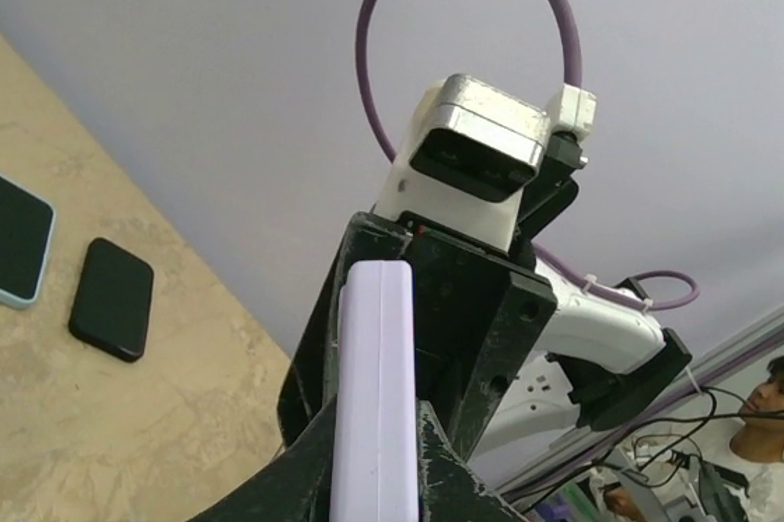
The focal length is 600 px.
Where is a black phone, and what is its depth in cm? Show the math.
Position in the image: (112, 300)
Endpoints: (76, 289), (150, 309)
Apparent span = √((150 − 76)² + (309 − 289)²) = 77 px
Real span ≈ 7.8 cm
Distance from the camera = focal length × real span ÷ apparent span = 600 × 7.8 ÷ 77 = 60.8 cm
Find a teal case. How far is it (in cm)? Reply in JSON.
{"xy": [0, 238], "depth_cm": 54.2}
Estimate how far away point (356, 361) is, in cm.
9.4
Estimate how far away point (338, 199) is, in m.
0.797
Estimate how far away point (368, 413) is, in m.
0.088
